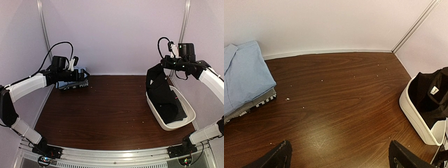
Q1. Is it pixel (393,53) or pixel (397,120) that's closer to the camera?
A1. pixel (397,120)

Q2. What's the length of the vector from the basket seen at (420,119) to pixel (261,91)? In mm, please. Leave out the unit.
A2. 555

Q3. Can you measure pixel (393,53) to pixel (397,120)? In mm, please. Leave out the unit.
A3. 527

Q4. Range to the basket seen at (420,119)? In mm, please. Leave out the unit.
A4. 397

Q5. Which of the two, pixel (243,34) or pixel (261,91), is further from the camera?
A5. pixel (243,34)

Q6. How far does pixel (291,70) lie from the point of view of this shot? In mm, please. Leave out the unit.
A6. 393

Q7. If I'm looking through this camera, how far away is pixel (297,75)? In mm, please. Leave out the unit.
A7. 391

